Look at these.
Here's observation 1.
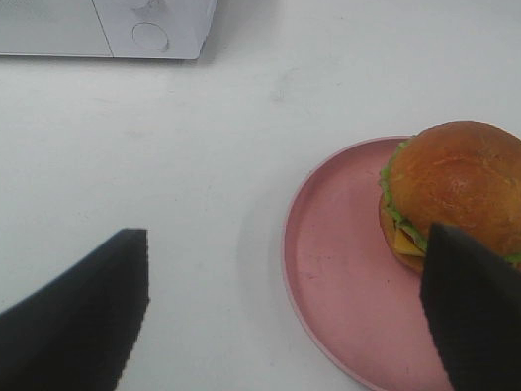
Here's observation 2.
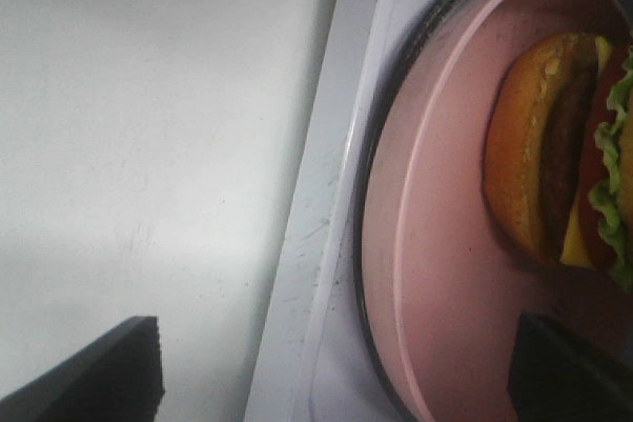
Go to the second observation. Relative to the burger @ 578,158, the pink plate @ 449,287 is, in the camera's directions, 44 mm to the left, 55 mm down and 30 mm forward.
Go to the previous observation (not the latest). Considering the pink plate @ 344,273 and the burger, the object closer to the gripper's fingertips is the burger.
